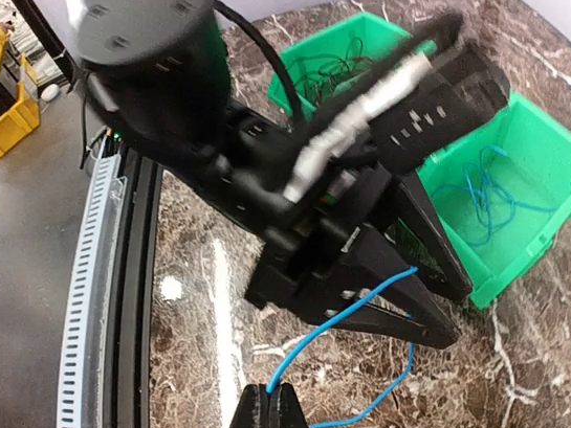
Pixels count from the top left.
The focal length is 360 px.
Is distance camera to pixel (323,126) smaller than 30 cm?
Yes.
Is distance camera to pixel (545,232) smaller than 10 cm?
No.
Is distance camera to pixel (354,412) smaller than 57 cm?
Yes.
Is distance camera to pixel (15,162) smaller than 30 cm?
No.
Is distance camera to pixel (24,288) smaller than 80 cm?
Yes.
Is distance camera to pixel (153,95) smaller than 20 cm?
Yes.
